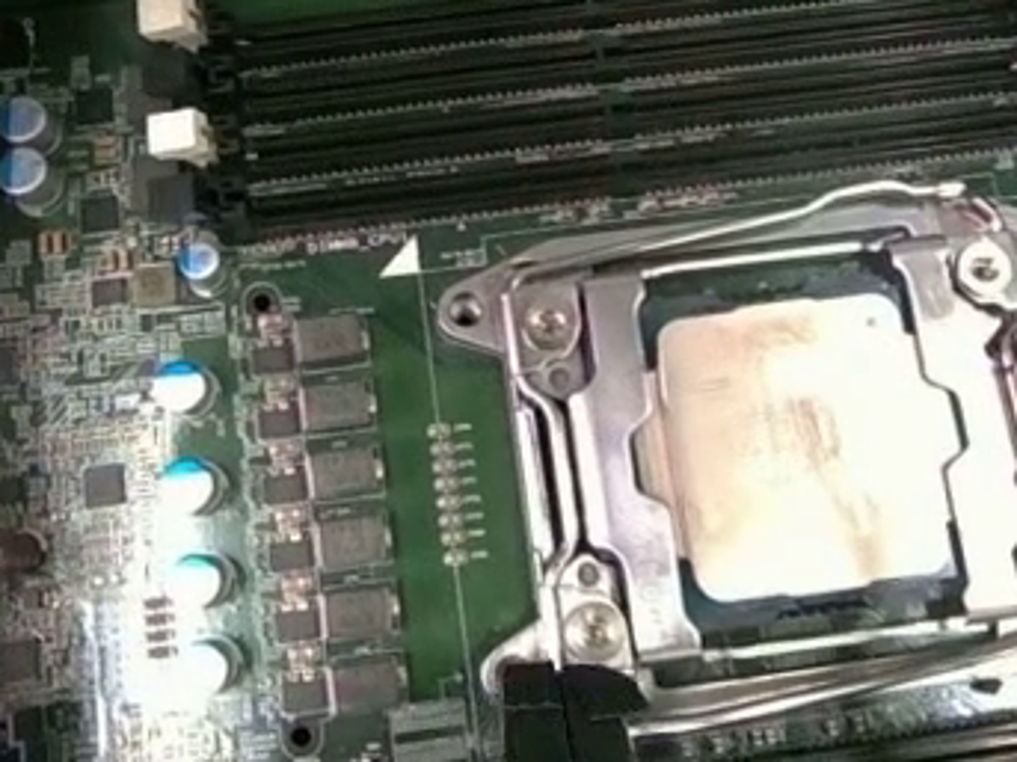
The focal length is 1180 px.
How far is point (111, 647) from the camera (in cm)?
17.5
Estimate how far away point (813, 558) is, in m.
0.172
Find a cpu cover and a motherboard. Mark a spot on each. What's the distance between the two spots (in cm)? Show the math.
Cpu cover: pixel (585, 481), depth ≈ 17.7 cm
Motherboard: pixel (48, 137), depth ≈ 19.1 cm
Gap in the image plane ≈ 10.1 cm
Depth gap = 19.1 − 17.7 = 1.4 cm
Total distance = √(gap in the image plane² + depth gap²) = √(10.1² + 1.4²) = 10.2 cm
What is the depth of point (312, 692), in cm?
17.3
